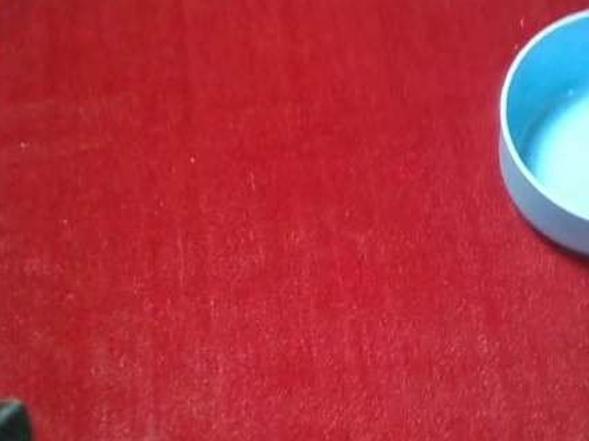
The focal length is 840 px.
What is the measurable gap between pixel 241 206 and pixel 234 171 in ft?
0.07

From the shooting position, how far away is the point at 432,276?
40.7 cm

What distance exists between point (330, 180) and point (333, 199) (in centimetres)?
1.1

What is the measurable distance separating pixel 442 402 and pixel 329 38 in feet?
0.69

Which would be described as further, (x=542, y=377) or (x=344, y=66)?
(x=344, y=66)

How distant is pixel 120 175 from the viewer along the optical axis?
0.45 meters

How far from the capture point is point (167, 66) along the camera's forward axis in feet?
1.56

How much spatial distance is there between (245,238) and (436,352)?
11.1cm

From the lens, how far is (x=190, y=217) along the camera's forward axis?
0.44 meters

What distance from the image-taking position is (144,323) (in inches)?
16.36

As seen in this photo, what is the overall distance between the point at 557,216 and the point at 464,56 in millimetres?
127

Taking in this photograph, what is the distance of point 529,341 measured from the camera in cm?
38.8

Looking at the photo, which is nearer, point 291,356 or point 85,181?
point 291,356

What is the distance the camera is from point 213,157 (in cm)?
44.9

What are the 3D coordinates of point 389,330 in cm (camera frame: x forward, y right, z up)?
(39.9, 4.5, -5.2)

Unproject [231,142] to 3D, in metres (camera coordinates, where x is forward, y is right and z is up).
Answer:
(0.452, -0.033, 0.041)

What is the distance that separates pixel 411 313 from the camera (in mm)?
401

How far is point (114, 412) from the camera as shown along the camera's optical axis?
39.9 cm

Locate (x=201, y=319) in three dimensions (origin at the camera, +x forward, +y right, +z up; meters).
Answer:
(0.413, -0.045, -0.048)

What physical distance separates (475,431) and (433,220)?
0.345 feet

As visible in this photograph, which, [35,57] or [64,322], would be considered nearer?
[64,322]
